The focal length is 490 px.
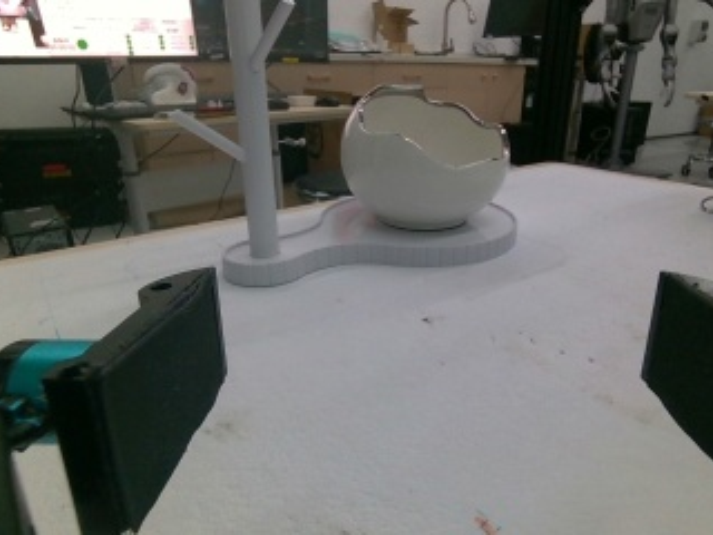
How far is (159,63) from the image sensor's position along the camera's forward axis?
5.512 feet

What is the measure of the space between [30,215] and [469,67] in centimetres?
258.4

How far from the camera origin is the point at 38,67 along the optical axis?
89.14 inches

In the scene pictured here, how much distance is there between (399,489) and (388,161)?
235 millimetres

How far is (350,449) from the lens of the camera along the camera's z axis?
0.614 feet

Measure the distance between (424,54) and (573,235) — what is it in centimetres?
287.8

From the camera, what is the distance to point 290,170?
2181 millimetres

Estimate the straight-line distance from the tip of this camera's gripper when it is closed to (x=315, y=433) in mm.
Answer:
108

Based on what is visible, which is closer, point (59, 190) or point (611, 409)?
point (611, 409)

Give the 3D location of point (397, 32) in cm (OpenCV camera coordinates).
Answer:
(24.9, -140.6, 287.4)

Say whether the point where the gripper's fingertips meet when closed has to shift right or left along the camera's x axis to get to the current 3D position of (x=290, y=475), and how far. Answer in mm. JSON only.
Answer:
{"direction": "left", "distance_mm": 40}

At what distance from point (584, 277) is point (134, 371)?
327 millimetres

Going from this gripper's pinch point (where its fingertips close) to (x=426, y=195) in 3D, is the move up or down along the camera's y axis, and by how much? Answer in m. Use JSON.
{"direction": "up", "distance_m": 0.060}

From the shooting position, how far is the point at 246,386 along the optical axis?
0.226m

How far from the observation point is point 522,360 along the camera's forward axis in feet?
0.786

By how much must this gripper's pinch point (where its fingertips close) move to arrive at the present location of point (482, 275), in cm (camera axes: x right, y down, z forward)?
(7.3, -0.2, 22.6)

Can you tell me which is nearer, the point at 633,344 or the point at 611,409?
the point at 611,409

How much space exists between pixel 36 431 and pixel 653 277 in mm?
368

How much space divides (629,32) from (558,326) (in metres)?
3.520

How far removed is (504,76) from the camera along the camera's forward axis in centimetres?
330.2

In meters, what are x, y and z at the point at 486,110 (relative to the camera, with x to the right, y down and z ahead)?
(0.909, -1.093, 3.311)

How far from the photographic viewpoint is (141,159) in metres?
1.802

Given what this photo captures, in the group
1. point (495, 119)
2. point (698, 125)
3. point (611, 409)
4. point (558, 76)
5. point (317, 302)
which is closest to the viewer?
point (611, 409)

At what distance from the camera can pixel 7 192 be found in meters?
2.259

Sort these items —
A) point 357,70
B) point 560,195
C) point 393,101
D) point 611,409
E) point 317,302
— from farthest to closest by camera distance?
point 357,70
point 560,195
point 393,101
point 317,302
point 611,409

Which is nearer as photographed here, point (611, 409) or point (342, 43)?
point (611, 409)

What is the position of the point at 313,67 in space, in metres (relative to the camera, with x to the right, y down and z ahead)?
(-0.224, -1.042, 2.539)
